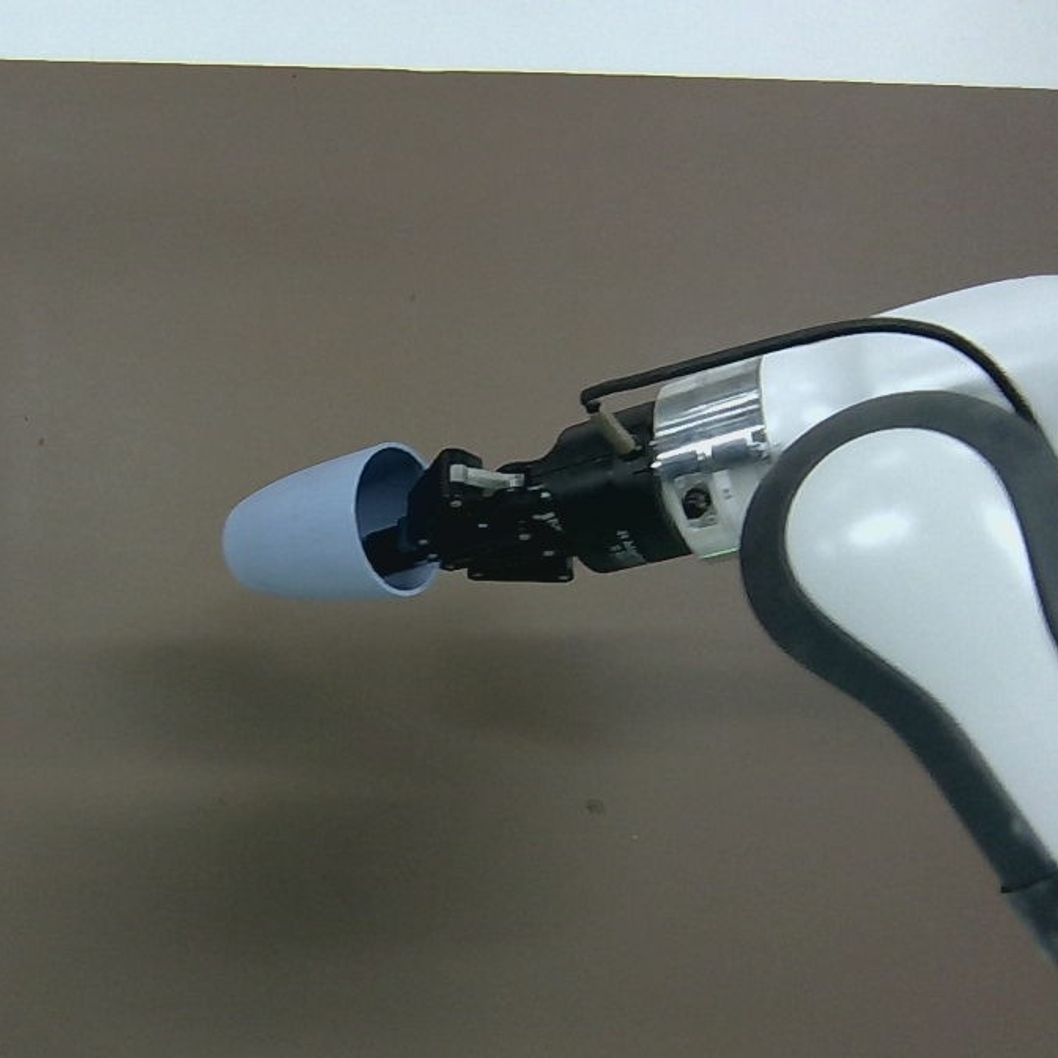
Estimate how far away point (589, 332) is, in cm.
87.5
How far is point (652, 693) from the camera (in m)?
0.84
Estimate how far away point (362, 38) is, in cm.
88.8
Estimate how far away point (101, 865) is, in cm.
83.6
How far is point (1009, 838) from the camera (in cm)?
30.1
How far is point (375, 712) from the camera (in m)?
0.84
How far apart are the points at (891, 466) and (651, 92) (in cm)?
66.6
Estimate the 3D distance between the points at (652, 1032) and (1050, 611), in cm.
61.6
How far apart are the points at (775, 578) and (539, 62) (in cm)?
69.2
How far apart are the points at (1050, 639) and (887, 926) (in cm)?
61.7
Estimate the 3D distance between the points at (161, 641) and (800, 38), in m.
0.72
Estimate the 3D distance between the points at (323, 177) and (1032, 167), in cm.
58.3
